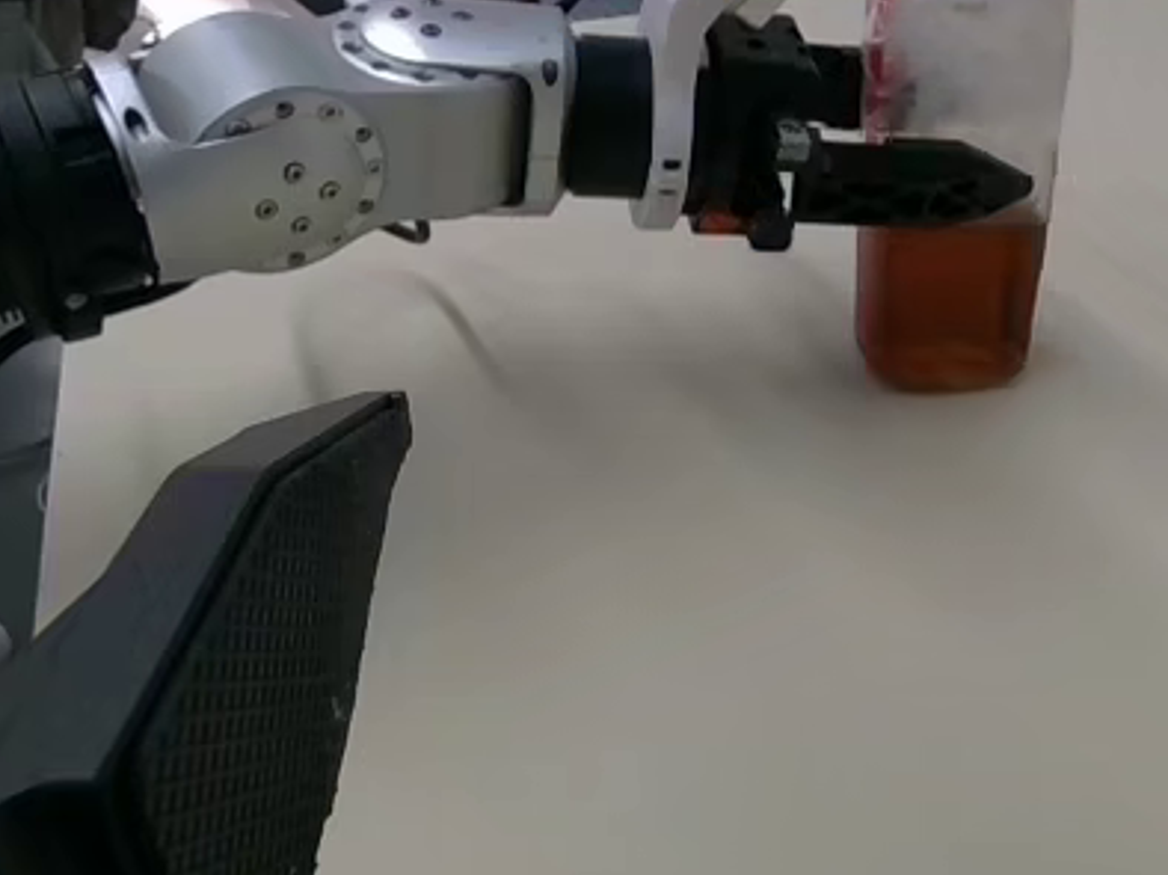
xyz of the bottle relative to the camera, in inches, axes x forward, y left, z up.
13.3, -3.3, 3.4
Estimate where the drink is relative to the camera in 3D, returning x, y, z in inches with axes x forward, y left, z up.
14.6, -3.3, 0.3
